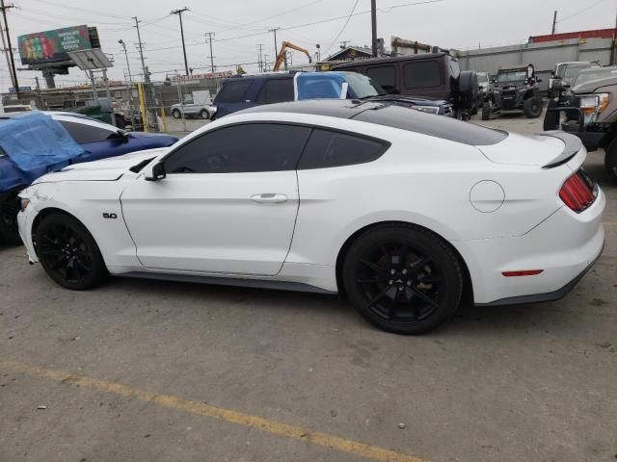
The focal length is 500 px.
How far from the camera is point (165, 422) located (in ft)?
8.48

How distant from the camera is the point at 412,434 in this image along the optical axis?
2.38 metres

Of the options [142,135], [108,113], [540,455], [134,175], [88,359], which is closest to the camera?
[540,455]

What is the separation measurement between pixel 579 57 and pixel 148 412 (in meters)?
35.6

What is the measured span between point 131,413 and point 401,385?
1475mm

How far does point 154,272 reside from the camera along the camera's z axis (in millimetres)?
4023

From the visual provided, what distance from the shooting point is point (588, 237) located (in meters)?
2.98

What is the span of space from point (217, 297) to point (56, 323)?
1228 millimetres

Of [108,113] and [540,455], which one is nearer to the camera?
[540,455]

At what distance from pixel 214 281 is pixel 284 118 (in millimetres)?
1325

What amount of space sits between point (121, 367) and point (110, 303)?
3.62 feet

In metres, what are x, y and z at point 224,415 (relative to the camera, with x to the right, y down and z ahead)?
(-0.44, 0.97, 2.61)

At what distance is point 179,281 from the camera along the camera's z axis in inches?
160

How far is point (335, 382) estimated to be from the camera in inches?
111

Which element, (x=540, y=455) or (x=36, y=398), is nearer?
(x=540, y=455)

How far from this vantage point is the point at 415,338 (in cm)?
322

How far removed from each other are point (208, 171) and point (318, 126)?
0.89m

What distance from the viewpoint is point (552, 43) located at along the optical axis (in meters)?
31.9

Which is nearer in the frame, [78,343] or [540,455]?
[540,455]

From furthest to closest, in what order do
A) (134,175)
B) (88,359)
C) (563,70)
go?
(563,70) > (134,175) > (88,359)

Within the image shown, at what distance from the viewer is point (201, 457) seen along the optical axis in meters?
2.33

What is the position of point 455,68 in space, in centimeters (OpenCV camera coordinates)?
(363, -401, 1230)

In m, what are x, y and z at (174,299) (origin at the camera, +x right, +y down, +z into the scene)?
(-1.11, 0.57, 4.10)
